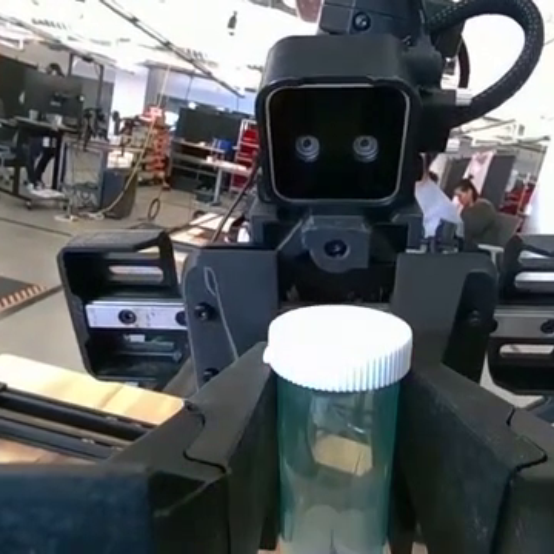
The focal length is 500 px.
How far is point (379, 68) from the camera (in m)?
0.15
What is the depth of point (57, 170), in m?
5.59
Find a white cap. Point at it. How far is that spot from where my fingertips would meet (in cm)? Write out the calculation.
Where the fingertips would meet: pixel (341, 368), depth ≈ 11.0 cm
White cap: pixel (339, 351), depth ≈ 8.4 cm
Forward = object depth - fingertip depth = 8.4 - 11.0 = -2.6 cm
Right of the fingertips ≈ -0.3 cm
Down from the fingertips ≈ -0.7 cm
Distance = √(forward² + right² + down²) = √((-2.6)² + (-0.3)² + (-0.7)²) = 2.7 cm
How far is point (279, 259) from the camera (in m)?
0.16
